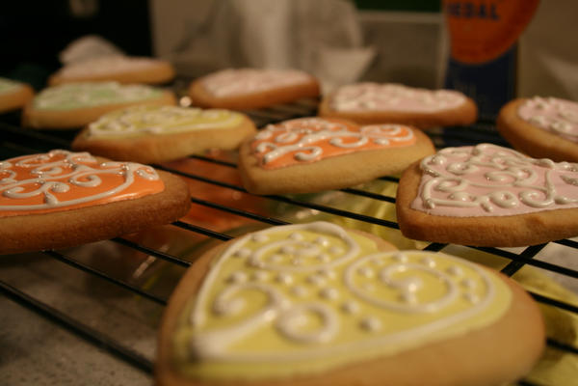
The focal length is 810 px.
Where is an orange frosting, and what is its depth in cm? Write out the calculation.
Position in the image: (323, 141)
Opposite edges: (251, 147), (411, 133)
Size in the image = √((411 − 251)² + (147 − 133)²) = 161 px
Real size ≈ 5.7 cm
Distance from the camera = focal length × real size / size in the image = 810 × 5.7 / 161 = 28.7 cm
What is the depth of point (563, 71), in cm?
35.8
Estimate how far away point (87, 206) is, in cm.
24.8
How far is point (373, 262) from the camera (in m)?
0.214
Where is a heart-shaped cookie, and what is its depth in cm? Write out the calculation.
Position in the image: (326, 153)
Opposite edges: (239, 163), (432, 144)
Size in the image = √((432 − 239)² + (163 − 144)²) = 194 px
Real size ≈ 6.8 cm
Distance from the camera = focal length × real size / size in the image = 810 × 6.8 / 194 = 28.4 cm
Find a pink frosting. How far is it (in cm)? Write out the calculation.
Position in the image: (393, 98)
Opposite edges: (331, 97), (464, 99)
Size in the image = √((464 − 331)² + (99 − 97)²) = 133 px
Real size ≈ 5.6 cm
Distance from the camera = focal length × real size / size in the image = 810 × 5.6 / 133 = 34.1 cm
